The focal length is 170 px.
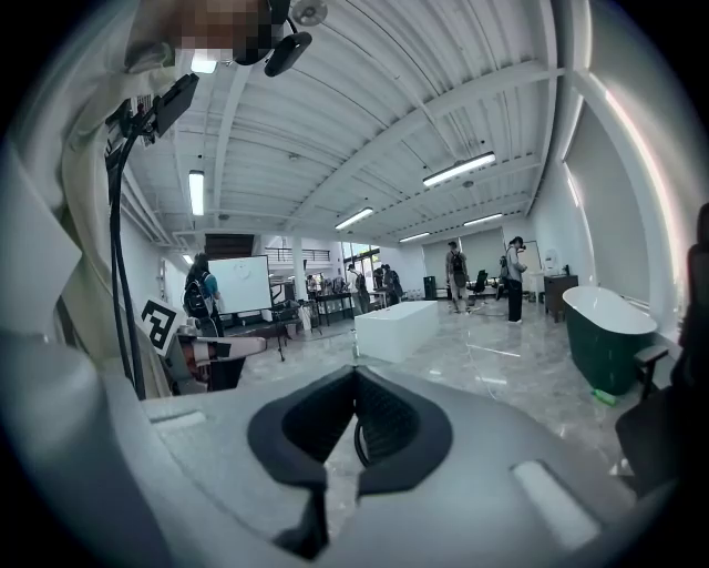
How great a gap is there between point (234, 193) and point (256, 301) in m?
1.967

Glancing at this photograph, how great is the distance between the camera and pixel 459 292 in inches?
151.35

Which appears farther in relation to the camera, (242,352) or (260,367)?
(260,367)

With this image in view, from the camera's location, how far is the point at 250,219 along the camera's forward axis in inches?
134.70

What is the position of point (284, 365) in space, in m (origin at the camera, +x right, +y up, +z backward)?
(-1.044, -1.205, -2.160)

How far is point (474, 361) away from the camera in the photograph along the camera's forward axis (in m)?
1.552

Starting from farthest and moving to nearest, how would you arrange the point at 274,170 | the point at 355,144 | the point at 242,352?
the point at 274,170 → the point at 355,144 → the point at 242,352

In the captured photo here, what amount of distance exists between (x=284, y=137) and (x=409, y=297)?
544.2 cm

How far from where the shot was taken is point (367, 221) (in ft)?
14.989

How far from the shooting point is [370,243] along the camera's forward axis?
208.45 inches

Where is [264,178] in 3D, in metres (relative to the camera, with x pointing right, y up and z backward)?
(-1.488, 1.699, -2.234)

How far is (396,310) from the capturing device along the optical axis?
8.585 feet

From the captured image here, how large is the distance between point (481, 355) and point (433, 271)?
421.8cm

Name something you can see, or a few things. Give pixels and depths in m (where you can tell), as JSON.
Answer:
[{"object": "white block", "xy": [393, 330], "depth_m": 1.925}, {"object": "green bathtub", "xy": [604, 332]}]

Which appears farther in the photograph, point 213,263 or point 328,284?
point 328,284

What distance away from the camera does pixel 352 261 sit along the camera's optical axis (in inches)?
212.93

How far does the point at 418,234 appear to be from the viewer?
506.4cm

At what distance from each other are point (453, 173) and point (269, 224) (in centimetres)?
412.9
